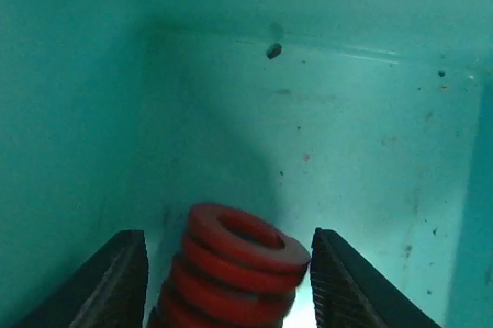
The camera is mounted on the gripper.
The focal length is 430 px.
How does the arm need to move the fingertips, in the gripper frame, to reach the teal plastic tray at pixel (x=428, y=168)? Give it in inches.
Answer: Roughly 2.2 inches to the right, 0.3 inches up and 1.0 inches forward.
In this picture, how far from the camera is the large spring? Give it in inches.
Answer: Its depth is about 3.3 inches.
